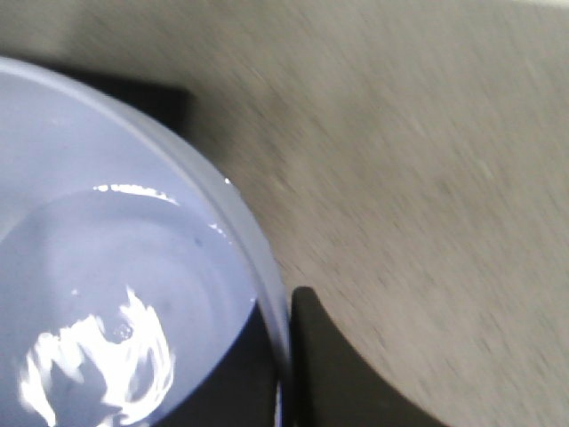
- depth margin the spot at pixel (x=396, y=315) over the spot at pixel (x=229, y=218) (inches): 6.5
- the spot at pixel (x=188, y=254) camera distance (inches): 5.6
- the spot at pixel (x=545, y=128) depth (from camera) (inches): 12.1
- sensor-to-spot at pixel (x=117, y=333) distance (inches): 5.8
